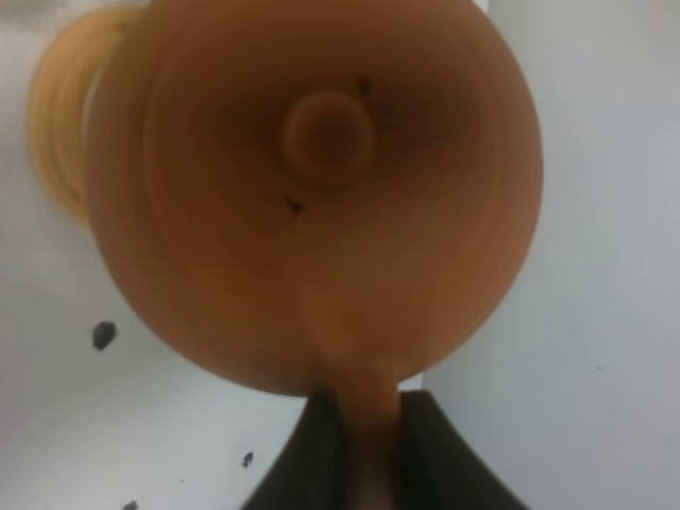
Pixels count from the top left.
Check which of point (487,344) and point (351,411) is farther from the camera.
1) point (487,344) 2) point (351,411)
1
How far is point (650,113) away from point (351,411)?
1) 3.0 inches 2) 6.7 inches 3) 32.2 inches 4) 14.7 inches
4
Which of point (49,360) and point (619,452) is at the front, depth-wise?
1) point (619,452) 2) point (49,360)
2
What is the distance between the camera and point (50,489)?
1) 13.2 inches 2) 19.6 inches 3) 8.9 inches
3
